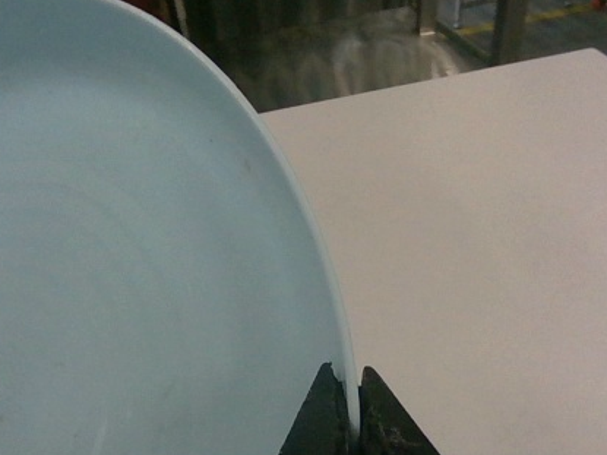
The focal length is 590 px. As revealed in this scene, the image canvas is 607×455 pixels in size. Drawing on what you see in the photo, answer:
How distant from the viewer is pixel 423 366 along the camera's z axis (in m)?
0.378

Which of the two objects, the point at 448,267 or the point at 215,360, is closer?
the point at 215,360

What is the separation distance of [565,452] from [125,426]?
284 mm

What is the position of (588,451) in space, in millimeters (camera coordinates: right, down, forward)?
(159, 125, 323)

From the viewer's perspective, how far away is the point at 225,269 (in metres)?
0.118

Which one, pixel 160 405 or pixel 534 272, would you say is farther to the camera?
pixel 534 272

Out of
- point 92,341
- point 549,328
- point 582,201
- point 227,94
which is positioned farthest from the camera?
point 582,201

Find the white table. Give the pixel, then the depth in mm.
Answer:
(518, 267), 442 mm

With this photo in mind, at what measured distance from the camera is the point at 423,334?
39.9cm

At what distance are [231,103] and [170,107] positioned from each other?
0.083ft

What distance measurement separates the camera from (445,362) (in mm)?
379

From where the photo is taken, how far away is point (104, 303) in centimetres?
12.9

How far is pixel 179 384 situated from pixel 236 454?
1.9 centimetres

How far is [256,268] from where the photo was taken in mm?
114

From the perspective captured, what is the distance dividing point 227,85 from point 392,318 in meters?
0.335

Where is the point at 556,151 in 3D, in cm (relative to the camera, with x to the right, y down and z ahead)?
(23.9, -7.2, 55.9)

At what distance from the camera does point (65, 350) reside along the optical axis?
131 mm

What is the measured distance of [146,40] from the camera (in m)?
0.114
